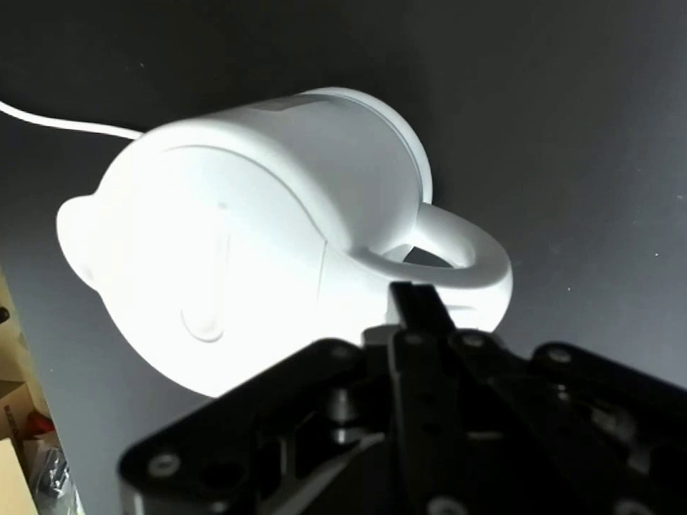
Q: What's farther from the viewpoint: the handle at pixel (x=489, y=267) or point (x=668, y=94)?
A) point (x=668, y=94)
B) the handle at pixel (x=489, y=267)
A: A) point (x=668, y=94)
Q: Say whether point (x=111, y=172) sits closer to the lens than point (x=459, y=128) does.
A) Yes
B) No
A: A) Yes
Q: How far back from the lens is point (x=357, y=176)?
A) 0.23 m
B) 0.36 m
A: A) 0.23 m
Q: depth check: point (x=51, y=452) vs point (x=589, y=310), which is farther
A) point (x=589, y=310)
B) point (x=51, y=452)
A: B) point (x=51, y=452)
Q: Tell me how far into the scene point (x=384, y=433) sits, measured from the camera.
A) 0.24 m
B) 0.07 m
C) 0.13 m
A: C) 0.13 m
